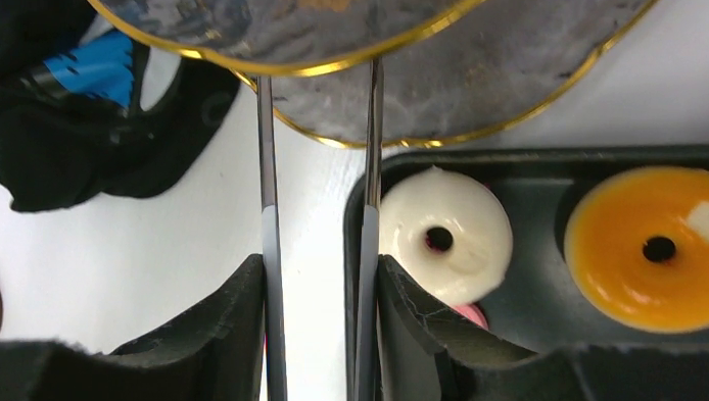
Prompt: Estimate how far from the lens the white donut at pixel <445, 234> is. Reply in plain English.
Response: 9.0 in or so.

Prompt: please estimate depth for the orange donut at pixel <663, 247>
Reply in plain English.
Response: Roughly 7.7 in from the viewpoint.

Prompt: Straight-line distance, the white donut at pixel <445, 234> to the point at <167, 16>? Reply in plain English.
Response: Close to 6.3 in.

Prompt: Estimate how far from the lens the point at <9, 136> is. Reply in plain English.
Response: Its depth is about 9.9 in.

